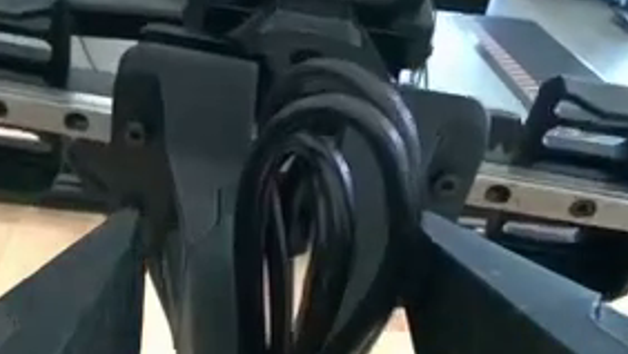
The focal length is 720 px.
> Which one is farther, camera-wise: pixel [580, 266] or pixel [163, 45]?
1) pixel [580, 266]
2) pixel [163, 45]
1) pixel [580, 266]
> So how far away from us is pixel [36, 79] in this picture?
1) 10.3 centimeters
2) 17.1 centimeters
2) 17.1 centimeters
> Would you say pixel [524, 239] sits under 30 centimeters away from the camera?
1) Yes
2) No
1) Yes
